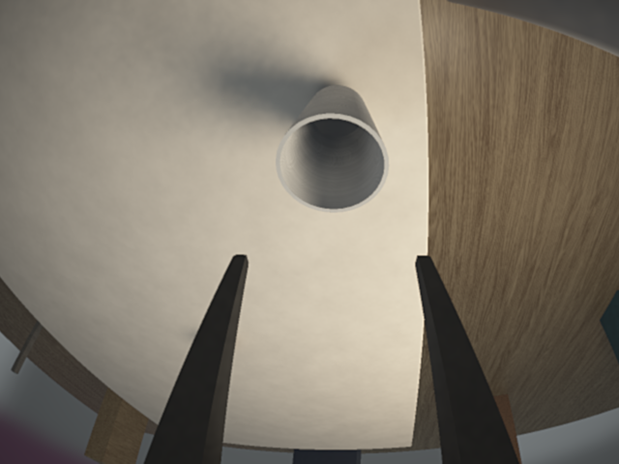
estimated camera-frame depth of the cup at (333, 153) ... 30.3 centimeters.
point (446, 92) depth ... 113.8 centimeters.
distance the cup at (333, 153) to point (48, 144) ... 36.4 centimeters.
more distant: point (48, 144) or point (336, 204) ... Point (48, 144).
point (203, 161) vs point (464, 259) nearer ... Point (203, 161).
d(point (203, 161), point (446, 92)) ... 107.9 centimeters.
